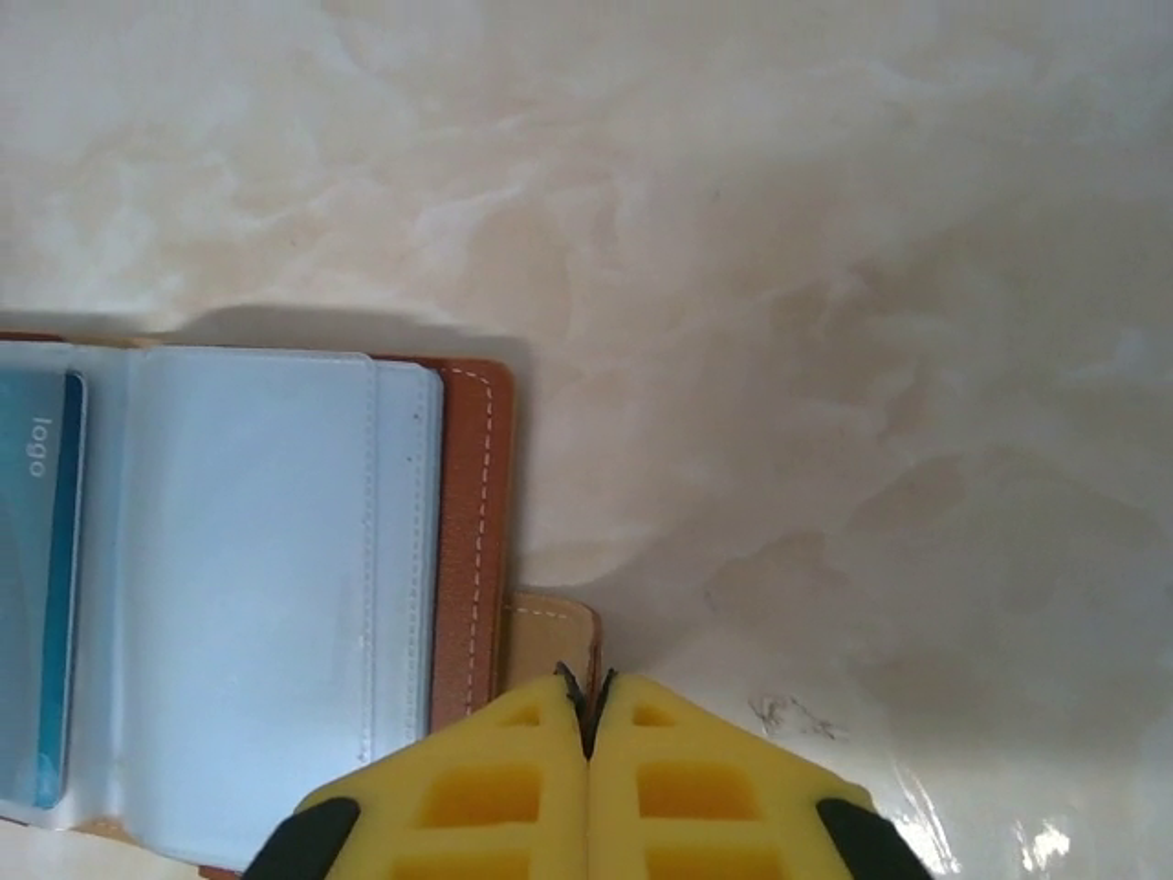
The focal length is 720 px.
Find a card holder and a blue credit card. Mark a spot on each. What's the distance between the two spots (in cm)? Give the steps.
Card holder: pixel (250, 668), depth: about 13.1 cm
Blue credit card: pixel (43, 404), depth: about 13.9 cm
Offset in the image plane: about 6.6 cm
Depth offset = 13.9 - 13.1 = 0.8 cm
Total distance = sqrt(offset in the image plane^2 + depth offset^2) = sqrt(6.6^2 + 0.8^2) = 6.6 cm
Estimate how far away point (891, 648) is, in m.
0.12
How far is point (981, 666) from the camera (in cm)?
11.2
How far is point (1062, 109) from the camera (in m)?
0.11
